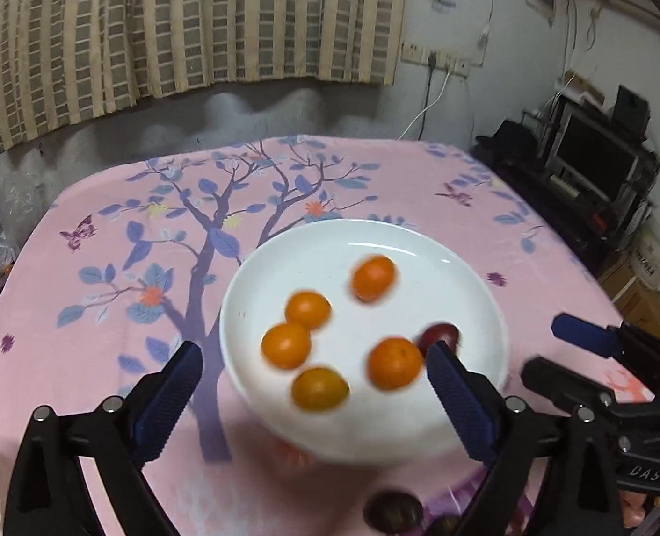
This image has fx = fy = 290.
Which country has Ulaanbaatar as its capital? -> Mongolia
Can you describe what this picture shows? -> A black gripper reaches toward a round white plate of small orange fruits and one dark red item on a pink tablecloth, with a patterned curtain and a monitor in the background.
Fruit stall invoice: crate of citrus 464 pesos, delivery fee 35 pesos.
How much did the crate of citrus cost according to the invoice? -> 464 pesos
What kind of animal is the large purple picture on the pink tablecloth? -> It isn't an animal; the large purple picture is a tree with leaves.
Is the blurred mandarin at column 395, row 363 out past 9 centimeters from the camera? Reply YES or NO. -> YES.
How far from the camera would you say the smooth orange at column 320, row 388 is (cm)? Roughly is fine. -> 18 centimeters.
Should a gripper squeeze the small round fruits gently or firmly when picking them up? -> Gently
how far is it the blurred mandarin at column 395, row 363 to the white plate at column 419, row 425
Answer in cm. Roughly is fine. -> 6 centimeters.
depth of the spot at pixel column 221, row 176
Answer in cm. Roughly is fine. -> 41 centimeters.
